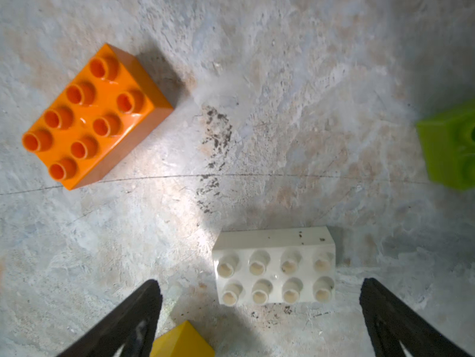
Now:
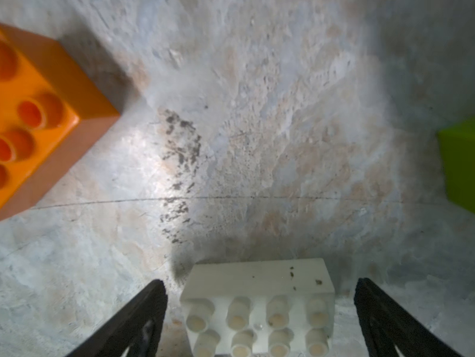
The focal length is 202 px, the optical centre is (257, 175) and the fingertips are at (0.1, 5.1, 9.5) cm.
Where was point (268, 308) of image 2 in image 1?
[282, 259]
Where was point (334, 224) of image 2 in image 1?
[336, 198]
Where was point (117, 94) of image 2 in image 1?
[173, 94]
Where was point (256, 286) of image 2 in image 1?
[271, 242]
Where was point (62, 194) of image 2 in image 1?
[123, 170]
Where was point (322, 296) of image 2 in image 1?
[325, 249]
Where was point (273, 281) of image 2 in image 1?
[285, 239]
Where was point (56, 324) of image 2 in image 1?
[103, 284]
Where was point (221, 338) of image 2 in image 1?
[243, 288]
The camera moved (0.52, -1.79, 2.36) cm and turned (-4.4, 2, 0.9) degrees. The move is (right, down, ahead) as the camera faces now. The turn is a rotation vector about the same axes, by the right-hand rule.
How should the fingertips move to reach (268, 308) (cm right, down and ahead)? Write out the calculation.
In image 1: (282, 259)
Lens distortion: small
Corrected for the turn = (282, 259) rotated by (4.4, -2, -0.9) degrees = (275, 241)
Shift in y = 241 - 308 = -67 px
Pixels from centre = 241 - 175 = 66 px
Depth = (focal length * move down - pixels from centre * move ahead) / shift = (202 * (-1.79) - 66 * 2.36) / (-67) = (-361.58 - 155.76) / (-67) = -517.34 / (-67) = 7.7 cm
Right of the camera: about 0.4 cm
Down from the camera: about 4.8 cm
From the fingertips = (right, down, depth) - fingertips = (0.4, 4.8, 7.7) - (0.1, 5.1, 9.5) = (0.3, -0.3, -1.8) cm
If I closed now, would that point be between the fingertips? maybe
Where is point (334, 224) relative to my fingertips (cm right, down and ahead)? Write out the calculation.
In image 1: (336, 198)
Lens distortion: small
Corrected for the turn = (336, 198) rotated by (4.4, -2, -0.9) degrees = (328, 181)
Shift in y = 181 - 224 = -43 px
Pixels from centre = 181 - 175 = 6 px
Depth = (focal length * move down - pixels from centre * move ahead) / shift = (202 * (-1.79) - 6 * 2.36) / (-43) = (-361.58 - 14.16) / (-43) = -375.74 / (-43) = 8.7 cm
Right of the camera = (x - centre x) * depth / focal length = (334 - 257) * 8.7 / 202 = 3.3 cm
Down from the camera = (y - centre y) * depth / focal length = (224 - 175) * 8.7 / 202 = 2.1 cm
From the fingertips = (right, down, depth) - fingertips = (3.3, 2.1, 8.7) - (0.1, 5.1, 9.5) = (3.2, -3.0, -0.8) cm
If I closed now, would that point be between the fingertips? no
